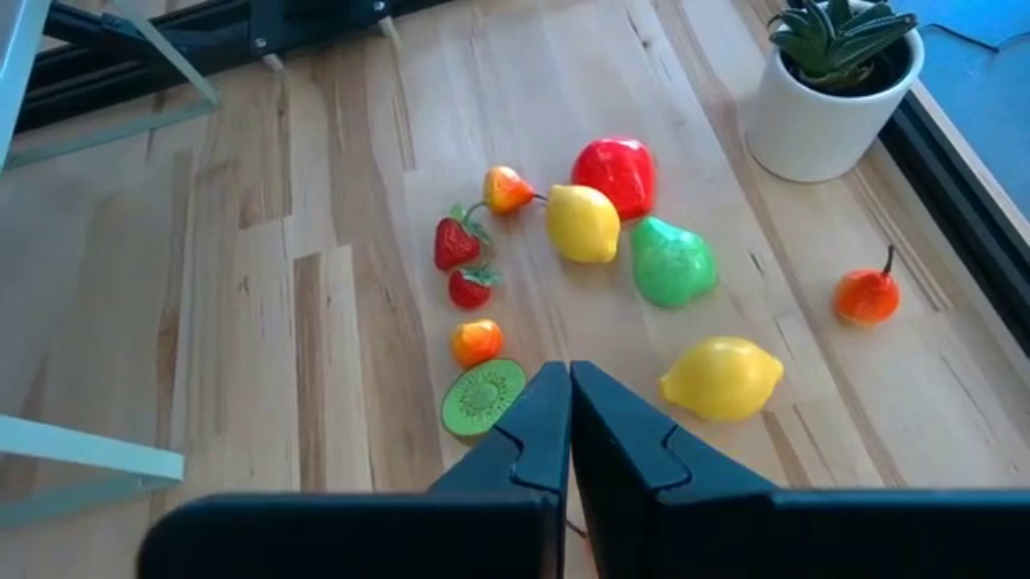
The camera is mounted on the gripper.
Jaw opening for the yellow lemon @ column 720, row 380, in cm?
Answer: 4.5 cm.
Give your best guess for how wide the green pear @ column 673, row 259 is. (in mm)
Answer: 48 mm.
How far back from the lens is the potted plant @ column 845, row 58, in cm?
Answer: 27.3 cm.
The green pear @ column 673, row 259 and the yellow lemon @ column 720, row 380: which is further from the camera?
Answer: The green pear.
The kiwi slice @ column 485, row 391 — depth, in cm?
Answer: 28.0 cm.
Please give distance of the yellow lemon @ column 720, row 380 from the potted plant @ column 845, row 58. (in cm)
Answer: 18.3 cm.
